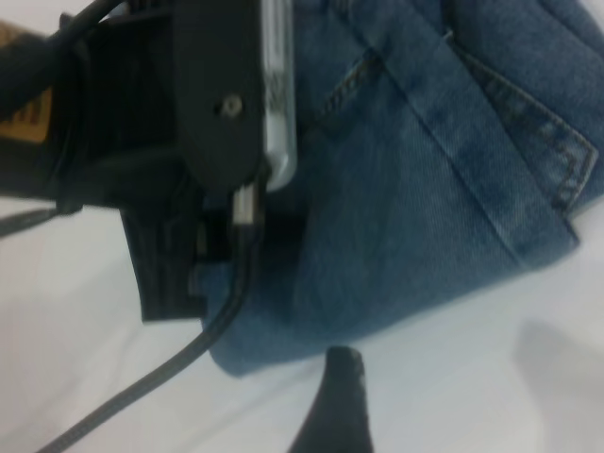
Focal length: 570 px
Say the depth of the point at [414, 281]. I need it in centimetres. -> 25.3 centimetres
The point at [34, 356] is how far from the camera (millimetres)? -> 399 millimetres
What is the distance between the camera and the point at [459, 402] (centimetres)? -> 24.9 centimetres
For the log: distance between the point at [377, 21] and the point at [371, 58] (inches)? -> 0.7 inches
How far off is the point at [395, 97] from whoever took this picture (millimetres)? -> 270 millimetres
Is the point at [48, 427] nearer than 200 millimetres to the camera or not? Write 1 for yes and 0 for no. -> 0
